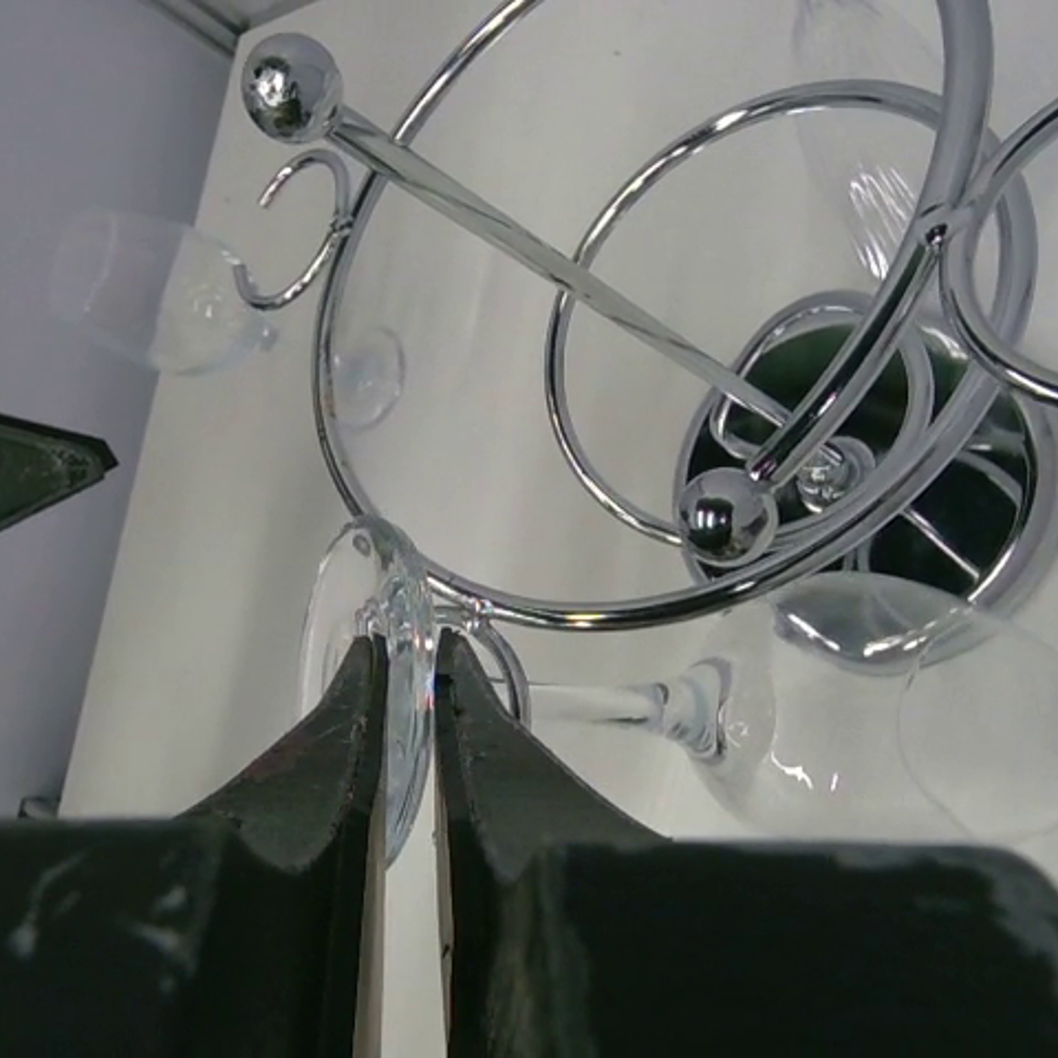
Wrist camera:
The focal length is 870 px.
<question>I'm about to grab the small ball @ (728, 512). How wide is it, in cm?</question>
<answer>about 1.2 centimetres</answer>
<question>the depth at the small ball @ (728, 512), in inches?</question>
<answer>about 4.5 inches</answer>
